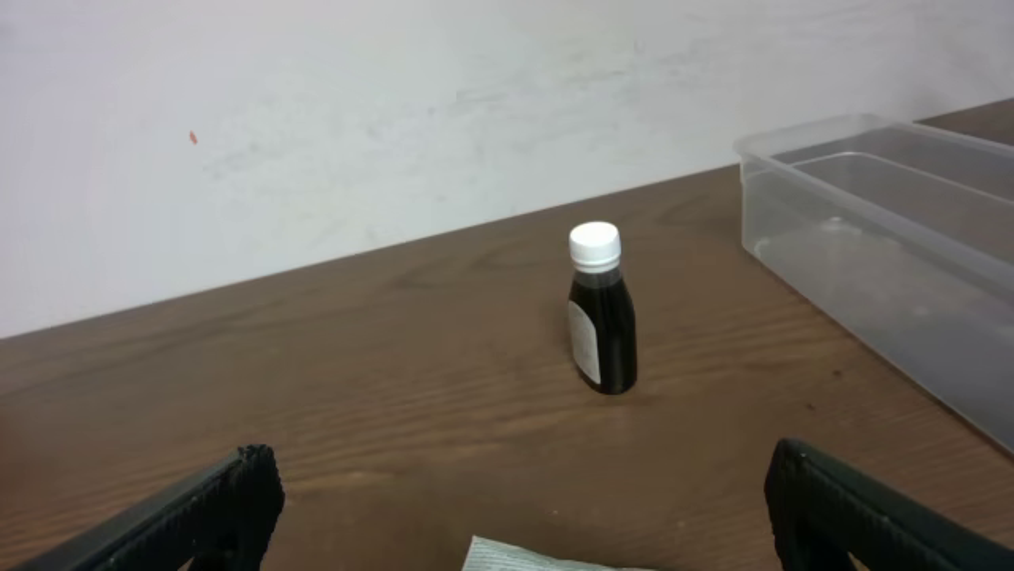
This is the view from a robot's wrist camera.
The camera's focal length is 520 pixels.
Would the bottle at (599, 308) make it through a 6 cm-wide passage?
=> Yes.
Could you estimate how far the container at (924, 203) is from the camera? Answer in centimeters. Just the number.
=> 39.8
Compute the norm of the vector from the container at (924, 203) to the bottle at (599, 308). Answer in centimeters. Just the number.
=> 29.3
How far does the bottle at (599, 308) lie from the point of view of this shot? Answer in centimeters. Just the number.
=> 31.3
